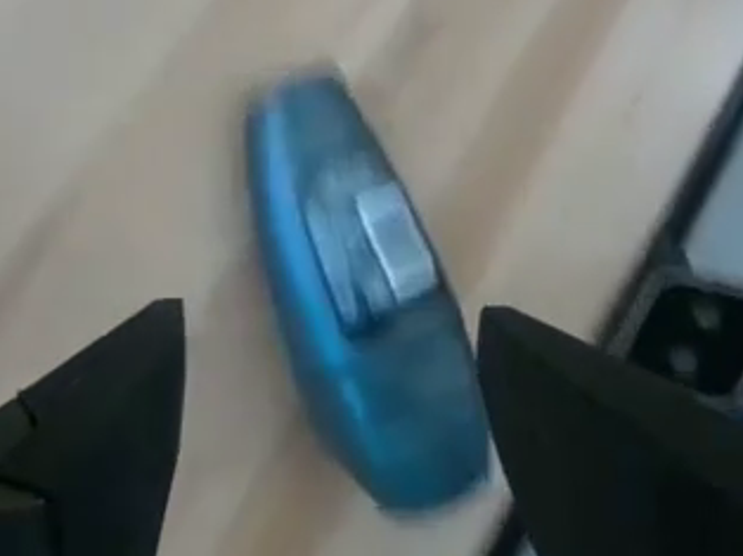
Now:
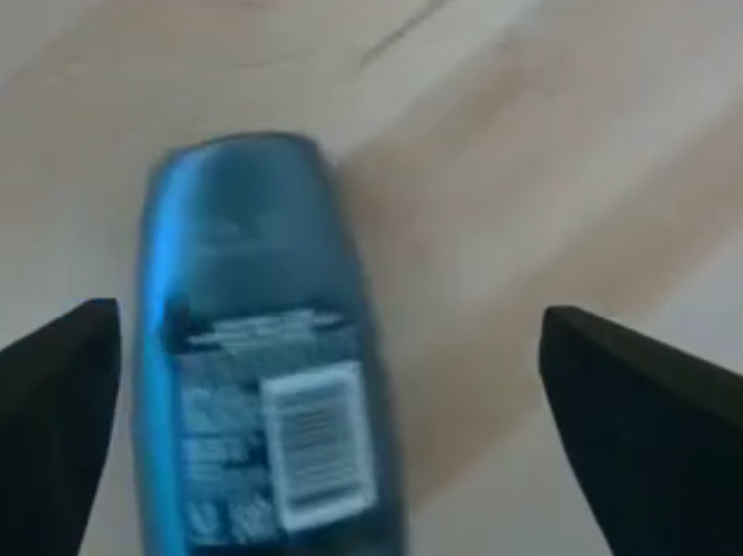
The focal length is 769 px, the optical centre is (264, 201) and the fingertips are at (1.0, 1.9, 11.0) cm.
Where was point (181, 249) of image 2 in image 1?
[287, 148]
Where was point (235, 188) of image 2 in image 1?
[306, 111]
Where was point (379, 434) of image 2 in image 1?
[421, 236]
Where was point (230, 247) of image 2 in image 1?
[313, 142]
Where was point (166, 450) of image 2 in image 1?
[307, 265]
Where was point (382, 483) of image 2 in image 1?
[435, 264]
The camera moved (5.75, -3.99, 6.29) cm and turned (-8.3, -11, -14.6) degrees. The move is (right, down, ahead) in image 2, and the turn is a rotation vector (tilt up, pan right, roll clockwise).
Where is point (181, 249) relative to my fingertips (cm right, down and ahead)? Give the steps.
Same point in image 1: (287, 148)
Lens distortion: small
Corrected for the turn = (287, 148) rotated by (8.3, 11, 14.6) degrees = (466, 59)
Parallax in x = 466 − 181 = 285 px
Pixels from centre = 466 − 264 = 202 px
Depth = (focal length × move right − pixels from centre × move ahead) / parallax = (769 × 5.75 − 202 × 6.29) / 285 = (4421.75 − 1270.58) / 285 = 3151.17 / 285 = 11.1 cm
Right of the camera = (x − centre x) × depth / focal length = (181 − 264) × 11.1 / 769 = -1.2 cm
Down from the camera = (y − centre y) × depth / focal length = (249 − 201) × 11.1 / 769 = 0.7 cm
Offset = (right, down, depth) − fingertips = (-1.2, 0.7, 11.1) − (1.0, 1.9, 11.0) = (-2.2, -1.2, 0.1) cm
If I closed now, would that point be between the fingertips? maybe
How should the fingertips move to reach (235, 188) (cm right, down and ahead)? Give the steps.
Same point in image 1: (306, 111)
Lens distortion: small
Corrected for the turn = (306, 111) rotated by (8.3, 11, 14.6) degrees = (497, 25)
Parallax in x = 497 − 235 = 262 px
Pixels from centre = 497 − 264 = 233 px
Depth = (focal length × move right − pixels from centre × move ahead) / parallax = (769 × 5.75 − 233 × 6.29) / 262 = (4421.75 − 1465.57) / 262 = 2956.18 / 262 = 11.3 cm
Right of the camera = (x − centre x) × depth / focal length = (235 − 264) × 11.3 / 769 = -0.4 cm
Down from the camera = (y − centre y) × depth / focal length = (188 − 201) × 11.3 / 769 = -0.2 cm
Offset = (right, down, depth) − fingertips = (-0.4, -0.2, 11.3) − (1.0, 1.9, 11.0) = (-1.4, -2.1, 0.3) cm
If I closed now, would that point be between the fingertips? no
